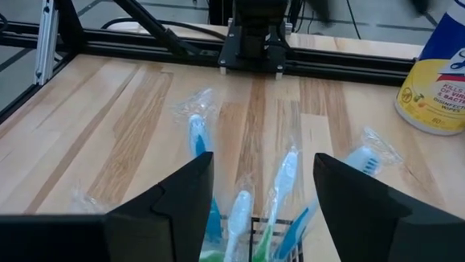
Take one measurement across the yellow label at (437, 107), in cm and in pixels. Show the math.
Physical span ≈ 8.4 cm
Endpoints: (428, 126), (454, 76)
Span in pixels = √((454 - 428)² + (126 - 76)²) = 56 px
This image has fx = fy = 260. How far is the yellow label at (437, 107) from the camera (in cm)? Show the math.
Depth = focal length × physical span / span in pixels = 260 × 8.4 / 56 = 39.0 cm
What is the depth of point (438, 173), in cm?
35.5
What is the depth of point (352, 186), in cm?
7.5
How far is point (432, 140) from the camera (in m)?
0.399
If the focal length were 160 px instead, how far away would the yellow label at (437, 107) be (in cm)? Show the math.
Depth = focal length × physical span / span in pixels = 160 × 8.4 / 56 = 24.0 cm
